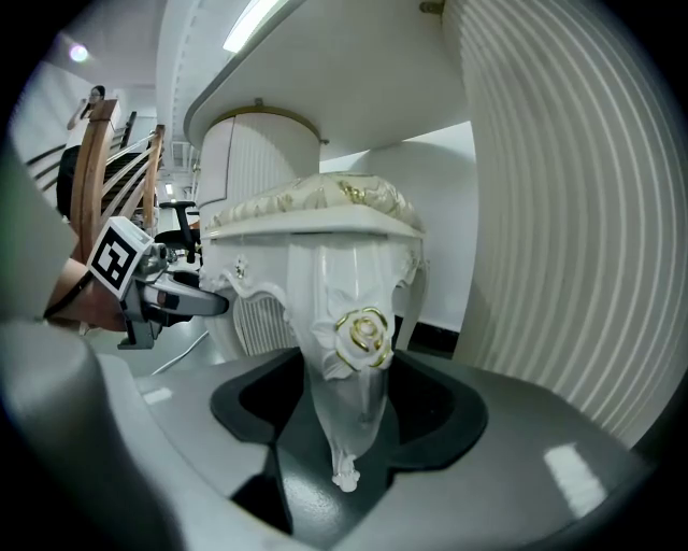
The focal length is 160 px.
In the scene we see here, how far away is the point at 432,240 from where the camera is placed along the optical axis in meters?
0.50

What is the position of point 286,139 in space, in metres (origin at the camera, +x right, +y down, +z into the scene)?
(-0.152, -0.346, 0.341)

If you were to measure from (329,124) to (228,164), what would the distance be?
13.02 inches

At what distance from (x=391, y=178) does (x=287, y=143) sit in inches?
15.26

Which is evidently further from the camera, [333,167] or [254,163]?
[333,167]

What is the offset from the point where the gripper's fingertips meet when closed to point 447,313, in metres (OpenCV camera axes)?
(0.366, 0.093, 0.393)

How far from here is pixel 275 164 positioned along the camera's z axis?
0.34 m

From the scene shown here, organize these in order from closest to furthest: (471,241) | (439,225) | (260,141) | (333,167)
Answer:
(260,141)
(471,241)
(439,225)
(333,167)

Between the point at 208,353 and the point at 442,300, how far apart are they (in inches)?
32.64

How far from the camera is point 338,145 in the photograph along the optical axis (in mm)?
558

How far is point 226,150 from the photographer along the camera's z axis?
291 mm

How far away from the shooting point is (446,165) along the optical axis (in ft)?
1.38

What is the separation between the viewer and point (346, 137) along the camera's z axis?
1.613 feet

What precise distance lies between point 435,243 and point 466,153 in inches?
12.46

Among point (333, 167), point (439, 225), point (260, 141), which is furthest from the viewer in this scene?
point (333, 167)

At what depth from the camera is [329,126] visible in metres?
0.42

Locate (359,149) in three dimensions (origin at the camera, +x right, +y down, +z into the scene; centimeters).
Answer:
(6.3, -51.4, 58.3)

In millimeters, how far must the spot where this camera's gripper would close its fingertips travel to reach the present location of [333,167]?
837

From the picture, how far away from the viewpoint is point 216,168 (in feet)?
1.00

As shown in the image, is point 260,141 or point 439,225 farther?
point 439,225

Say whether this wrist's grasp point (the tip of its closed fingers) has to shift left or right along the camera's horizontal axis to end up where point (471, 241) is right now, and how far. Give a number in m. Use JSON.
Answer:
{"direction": "right", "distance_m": 0.396}

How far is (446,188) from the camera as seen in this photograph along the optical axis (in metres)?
0.44

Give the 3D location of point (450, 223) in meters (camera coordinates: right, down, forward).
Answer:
(0.339, -0.154, 0.452)

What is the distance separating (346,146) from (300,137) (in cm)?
26.8

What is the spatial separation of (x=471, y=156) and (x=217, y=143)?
72.8 cm

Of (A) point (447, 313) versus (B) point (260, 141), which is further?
(A) point (447, 313)

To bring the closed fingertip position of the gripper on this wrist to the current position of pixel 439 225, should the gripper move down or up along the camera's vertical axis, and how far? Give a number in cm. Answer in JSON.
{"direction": "up", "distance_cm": 20.5}
